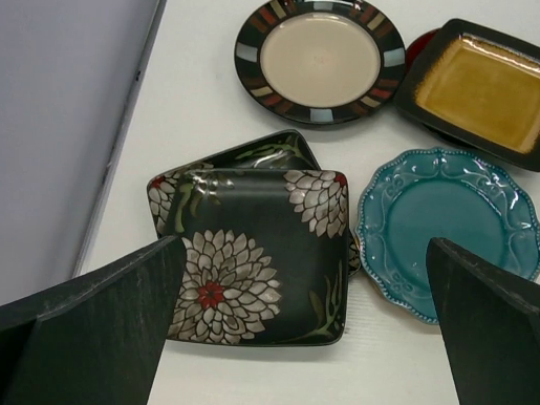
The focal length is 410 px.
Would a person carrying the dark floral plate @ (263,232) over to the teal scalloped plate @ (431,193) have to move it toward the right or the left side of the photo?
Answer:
right
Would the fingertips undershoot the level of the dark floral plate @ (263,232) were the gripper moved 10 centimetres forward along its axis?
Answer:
Yes
